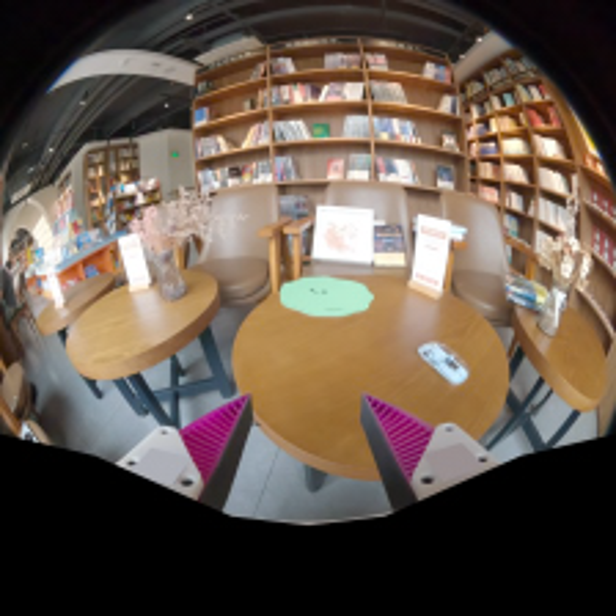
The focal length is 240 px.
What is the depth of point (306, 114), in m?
1.755
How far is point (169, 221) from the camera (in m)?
0.533
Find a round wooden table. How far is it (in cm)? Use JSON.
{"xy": [331, 372], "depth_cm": 39.8}
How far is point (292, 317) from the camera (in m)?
0.553
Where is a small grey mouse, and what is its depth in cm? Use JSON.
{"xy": [444, 361], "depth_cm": 37.8}
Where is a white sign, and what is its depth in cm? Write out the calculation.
Location: (345, 237)
Edge pixels: (314, 235), (372, 235)
Size in pixels = 372 - 314 = 58 px
True size ~ 29.2 cm
Distance = focal length * true size / size in pixels = 240 * 29.2 / 58 = 120.8 cm
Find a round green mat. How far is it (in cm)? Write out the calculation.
Location: (325, 295)
Edge pixels: (281, 297), (372, 297)
Size in pixels = 372 - 281 = 91 px
True size ~ 24.2 cm
Distance = focal length * true size / size in pixels = 240 * 24.2 / 91 = 63.8 cm
